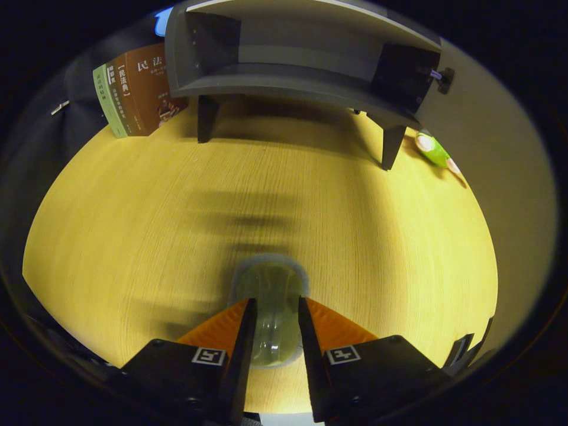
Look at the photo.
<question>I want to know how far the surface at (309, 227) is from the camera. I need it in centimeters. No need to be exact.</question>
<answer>21</answer>
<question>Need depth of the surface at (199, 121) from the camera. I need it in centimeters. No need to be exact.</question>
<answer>25</answer>
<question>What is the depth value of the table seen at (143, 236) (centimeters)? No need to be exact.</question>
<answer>19</answer>
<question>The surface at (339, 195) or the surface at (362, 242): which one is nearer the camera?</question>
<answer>surface at (362, 242)</answer>
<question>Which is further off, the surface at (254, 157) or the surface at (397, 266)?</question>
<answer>surface at (254, 157)</answer>
